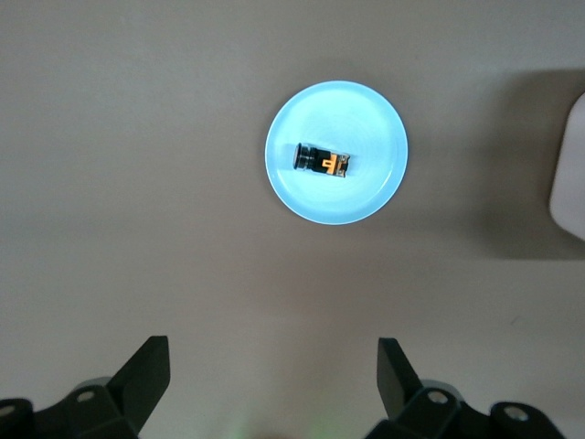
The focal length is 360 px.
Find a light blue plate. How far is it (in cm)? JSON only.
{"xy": [342, 116], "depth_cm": 46.0}
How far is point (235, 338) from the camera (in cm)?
57.3
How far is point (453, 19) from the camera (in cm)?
42.8
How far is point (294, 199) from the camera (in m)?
0.49
